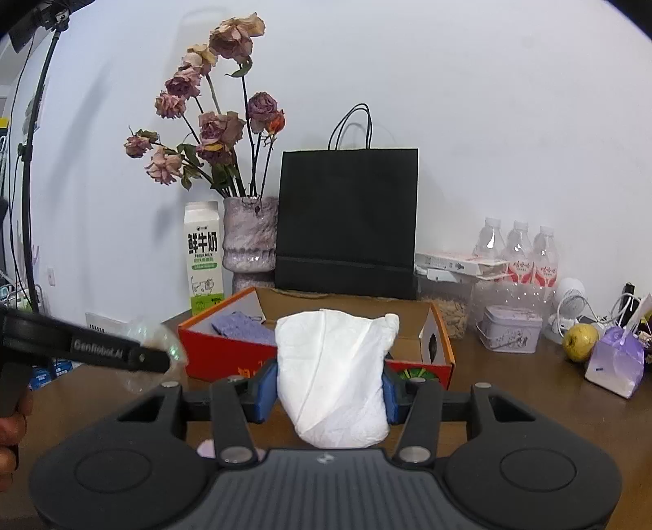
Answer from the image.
Which is further off, the white folded cloth at (332, 374) or the open red cardboard box at (228, 358)?

The open red cardboard box

What distance separates the purple cloth at (242, 328) from the camera?

43.6 centimeters

the depth at the tin at (511, 332)?

44.0 centimeters

